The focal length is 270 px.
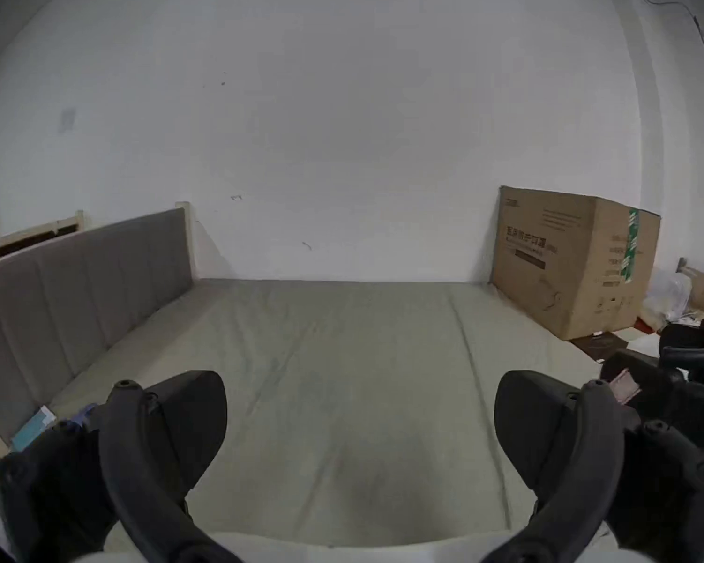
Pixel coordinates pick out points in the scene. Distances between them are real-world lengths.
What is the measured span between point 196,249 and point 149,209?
14.26 inches

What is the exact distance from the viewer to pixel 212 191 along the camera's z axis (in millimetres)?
1098

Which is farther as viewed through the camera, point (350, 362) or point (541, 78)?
point (541, 78)

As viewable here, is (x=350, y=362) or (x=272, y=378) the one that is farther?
(x=350, y=362)

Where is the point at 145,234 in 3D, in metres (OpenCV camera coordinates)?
(-0.770, -0.151, 0.787)

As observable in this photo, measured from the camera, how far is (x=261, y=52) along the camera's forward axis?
865 mm

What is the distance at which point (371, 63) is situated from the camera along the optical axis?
35.74 inches

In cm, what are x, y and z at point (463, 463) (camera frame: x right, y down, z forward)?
(19.5, 33.5, 38.4)

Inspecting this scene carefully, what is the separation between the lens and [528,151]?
1.05 metres

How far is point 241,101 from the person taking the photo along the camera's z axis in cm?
95.3

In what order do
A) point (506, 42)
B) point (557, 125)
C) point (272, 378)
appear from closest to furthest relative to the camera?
point (272, 378) < point (506, 42) < point (557, 125)

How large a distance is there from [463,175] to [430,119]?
30.6 centimetres

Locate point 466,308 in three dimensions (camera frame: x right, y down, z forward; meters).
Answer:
(0.449, 0.113, 0.991)

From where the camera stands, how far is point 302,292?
1113 millimetres

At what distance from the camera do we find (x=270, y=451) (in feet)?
1.35

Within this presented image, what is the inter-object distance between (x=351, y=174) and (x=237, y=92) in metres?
0.67

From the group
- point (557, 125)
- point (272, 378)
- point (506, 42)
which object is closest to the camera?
point (272, 378)

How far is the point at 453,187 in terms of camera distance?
3.693ft

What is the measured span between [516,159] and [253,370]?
142.8cm

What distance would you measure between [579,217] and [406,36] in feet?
3.52

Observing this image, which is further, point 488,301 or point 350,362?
point 488,301

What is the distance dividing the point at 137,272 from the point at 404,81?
4.394 ft

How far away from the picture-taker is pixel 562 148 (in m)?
1.04
